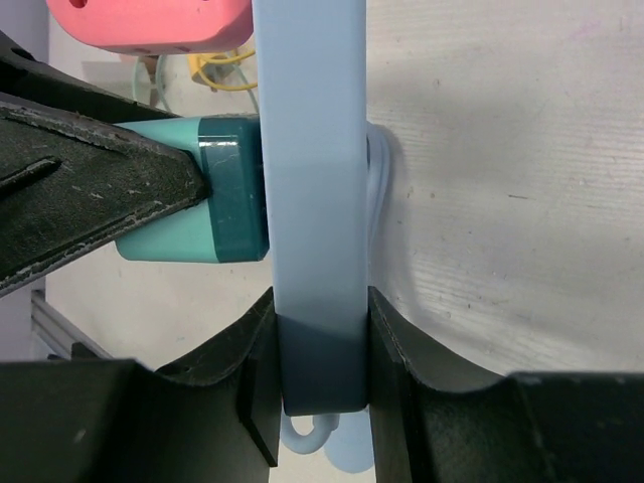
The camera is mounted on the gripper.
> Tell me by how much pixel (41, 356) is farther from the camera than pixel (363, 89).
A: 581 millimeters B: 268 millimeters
A
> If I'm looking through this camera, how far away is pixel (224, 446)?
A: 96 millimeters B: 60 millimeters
B
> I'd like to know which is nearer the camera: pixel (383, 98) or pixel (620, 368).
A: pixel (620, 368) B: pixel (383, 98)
A
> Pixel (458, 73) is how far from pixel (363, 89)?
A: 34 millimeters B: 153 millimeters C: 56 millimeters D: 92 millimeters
B
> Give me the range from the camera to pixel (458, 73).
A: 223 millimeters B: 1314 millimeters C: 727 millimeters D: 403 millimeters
A
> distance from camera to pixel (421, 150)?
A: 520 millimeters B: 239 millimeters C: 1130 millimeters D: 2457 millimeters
B
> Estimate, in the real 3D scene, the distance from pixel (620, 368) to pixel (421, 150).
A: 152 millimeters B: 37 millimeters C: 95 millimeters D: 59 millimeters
A
